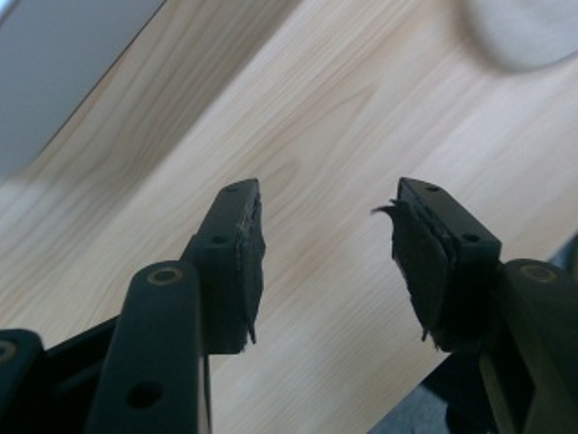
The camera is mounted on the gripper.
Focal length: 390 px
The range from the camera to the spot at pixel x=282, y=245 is 0.19 m.
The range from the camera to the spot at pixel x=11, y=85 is 0.12 m.
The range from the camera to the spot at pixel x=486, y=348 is 0.08 m.
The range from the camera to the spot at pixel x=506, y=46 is 0.18 m.
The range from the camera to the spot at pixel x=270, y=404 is 0.20 m.
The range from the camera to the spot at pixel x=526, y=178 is 0.19 m.
